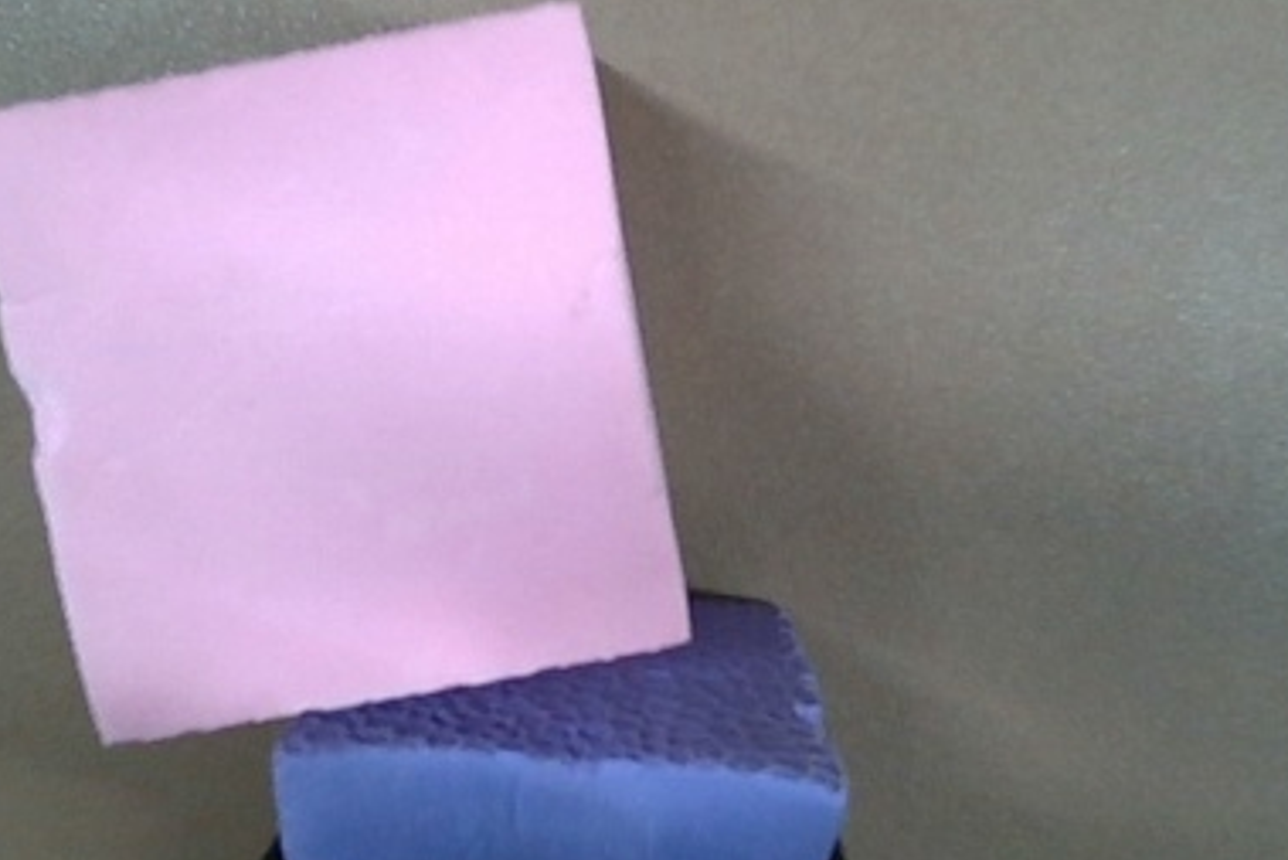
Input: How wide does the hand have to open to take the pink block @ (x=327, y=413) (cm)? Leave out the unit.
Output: 5.8
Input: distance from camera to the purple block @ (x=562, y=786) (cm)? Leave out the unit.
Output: 13.2
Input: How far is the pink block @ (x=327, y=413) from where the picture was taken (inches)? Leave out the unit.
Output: 4.9
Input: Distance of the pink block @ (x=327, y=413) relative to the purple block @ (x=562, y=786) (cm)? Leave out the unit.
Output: 4.4
